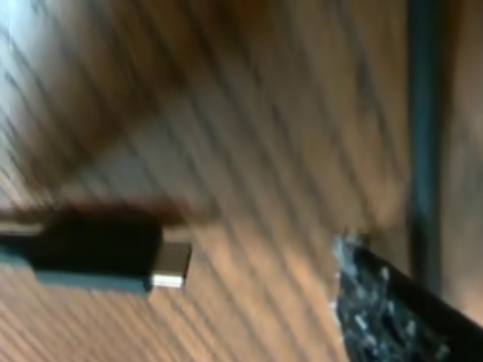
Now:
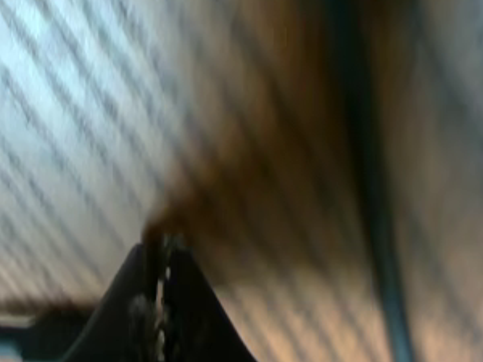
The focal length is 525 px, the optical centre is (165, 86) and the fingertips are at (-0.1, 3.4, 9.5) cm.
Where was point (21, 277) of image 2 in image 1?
[24, 185]
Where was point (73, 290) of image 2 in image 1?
[77, 196]
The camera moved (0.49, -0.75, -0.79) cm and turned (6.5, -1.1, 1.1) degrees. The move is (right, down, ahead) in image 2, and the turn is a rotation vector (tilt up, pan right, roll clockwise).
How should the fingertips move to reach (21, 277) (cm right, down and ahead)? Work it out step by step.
Same point in image 1: (24, 185)
Lens distortion: small
Corrected for the turn = (24, 185) rotated by (-6.5, 1.1, -1.1) degrees = (33, 250)
Parallax in y = 250 - 277 = -27 px
Pixels from centre = 250 - 86 = 164 px
Depth = (focal length * move down - pixels from centre * move ahead) / parallax = (525 * (-0.75) - 164 * (-0.79)) / (-27) = (-393.75 - (-129.56)) / (-27) = -264.19 / (-27) = 9.8 cm
Right of the camera = (x - centre x) * depth / focal length = (21 - 165) * 9.8 / 525 = -2.7 cm
Down from the camera = (y - centre y) * depth / focal length = (277 - 86) * 9.8 / 525 = 3.6 cm
From the fingertips = (right, down, depth) - fingertips = (-2.7, 3.6, 9.8) - (-0.1, 3.4, 9.5) = (-2.6, 0.2, 0.3) cm
Between the fingers? maybe
